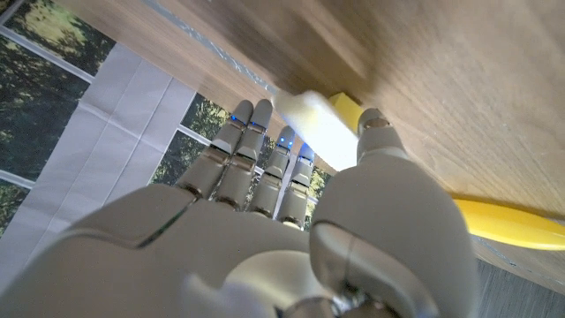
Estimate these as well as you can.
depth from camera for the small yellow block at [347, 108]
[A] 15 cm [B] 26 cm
A
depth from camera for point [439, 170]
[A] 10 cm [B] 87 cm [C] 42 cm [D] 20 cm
D
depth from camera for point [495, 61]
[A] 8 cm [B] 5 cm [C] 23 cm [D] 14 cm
A
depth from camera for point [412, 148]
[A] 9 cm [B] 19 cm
B
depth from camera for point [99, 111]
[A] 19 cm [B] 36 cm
B
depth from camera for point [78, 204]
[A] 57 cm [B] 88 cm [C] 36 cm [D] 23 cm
C
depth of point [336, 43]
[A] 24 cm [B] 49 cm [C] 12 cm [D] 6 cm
C
